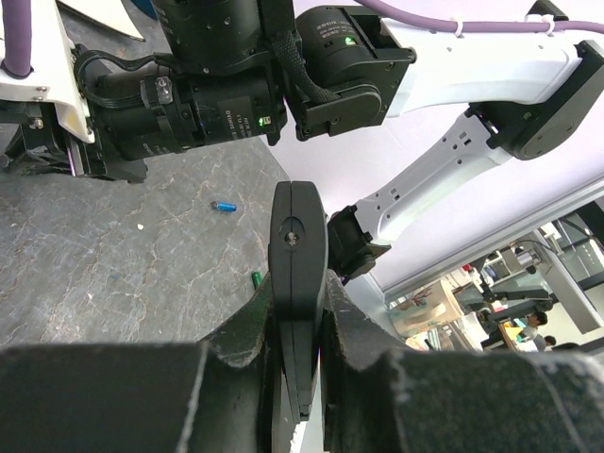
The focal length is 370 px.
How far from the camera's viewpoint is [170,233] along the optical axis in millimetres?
401

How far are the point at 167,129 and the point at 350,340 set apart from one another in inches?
7.96

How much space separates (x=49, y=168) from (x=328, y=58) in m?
0.21

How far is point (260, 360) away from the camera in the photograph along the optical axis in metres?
0.07

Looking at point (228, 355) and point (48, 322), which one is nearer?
point (228, 355)

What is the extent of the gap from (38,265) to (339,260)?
0.35 metres

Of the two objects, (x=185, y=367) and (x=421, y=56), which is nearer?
(x=185, y=367)

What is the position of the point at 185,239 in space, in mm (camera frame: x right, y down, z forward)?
(-138, 13, 418)

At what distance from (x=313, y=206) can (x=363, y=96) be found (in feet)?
0.56

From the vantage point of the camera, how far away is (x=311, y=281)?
0.271 feet

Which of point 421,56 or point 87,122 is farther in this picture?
point 421,56

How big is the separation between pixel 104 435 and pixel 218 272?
41.8 cm

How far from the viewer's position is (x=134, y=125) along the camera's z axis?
22.7 cm

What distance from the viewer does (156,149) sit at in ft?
0.80

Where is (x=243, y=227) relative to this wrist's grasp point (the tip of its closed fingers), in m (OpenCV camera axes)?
(-0.090, -0.019, 0.388)

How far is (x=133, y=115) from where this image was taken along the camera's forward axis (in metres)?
0.23

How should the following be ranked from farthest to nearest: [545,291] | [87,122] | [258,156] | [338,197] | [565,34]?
1. [545,291]
2. [338,197]
3. [258,156]
4. [565,34]
5. [87,122]

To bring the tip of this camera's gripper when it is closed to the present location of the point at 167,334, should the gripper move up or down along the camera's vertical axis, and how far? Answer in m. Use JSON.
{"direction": "down", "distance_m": 0.076}

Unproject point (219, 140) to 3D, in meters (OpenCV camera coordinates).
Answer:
(-0.060, -0.059, 0.251)

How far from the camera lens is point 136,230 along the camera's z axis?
36.2 centimetres

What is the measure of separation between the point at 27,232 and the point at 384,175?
27.00 inches

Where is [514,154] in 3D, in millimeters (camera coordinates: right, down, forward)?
(219, -77, 389)

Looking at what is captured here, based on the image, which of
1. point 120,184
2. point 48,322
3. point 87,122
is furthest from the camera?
point 120,184

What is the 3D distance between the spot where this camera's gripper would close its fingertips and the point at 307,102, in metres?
0.13

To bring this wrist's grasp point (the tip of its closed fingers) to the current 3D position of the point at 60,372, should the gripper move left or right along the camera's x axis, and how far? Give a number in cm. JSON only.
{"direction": "left", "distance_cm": 1.9}

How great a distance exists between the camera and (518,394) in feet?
0.10

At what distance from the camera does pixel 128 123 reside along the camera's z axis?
0.23 metres
